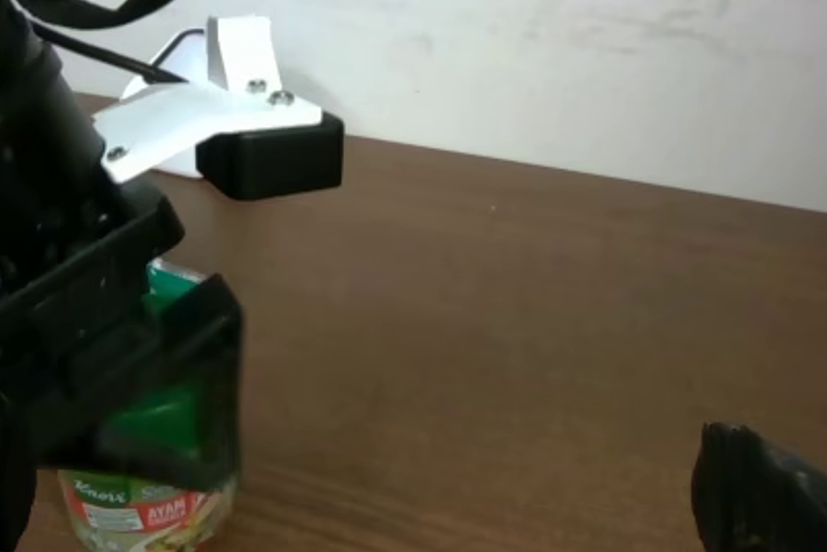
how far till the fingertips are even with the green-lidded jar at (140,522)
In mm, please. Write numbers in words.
ninety-four millimetres

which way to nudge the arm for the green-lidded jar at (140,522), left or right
left

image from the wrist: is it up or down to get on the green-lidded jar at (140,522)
down

